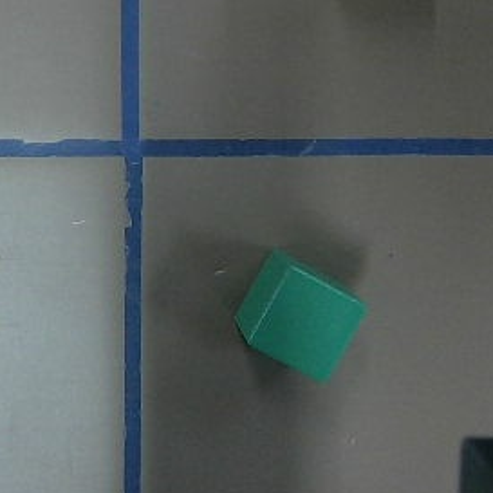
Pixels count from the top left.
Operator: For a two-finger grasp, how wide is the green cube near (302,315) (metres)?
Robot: Probably around 0.063 m.
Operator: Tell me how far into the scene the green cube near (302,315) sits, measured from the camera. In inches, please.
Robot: Around 17.7 in.
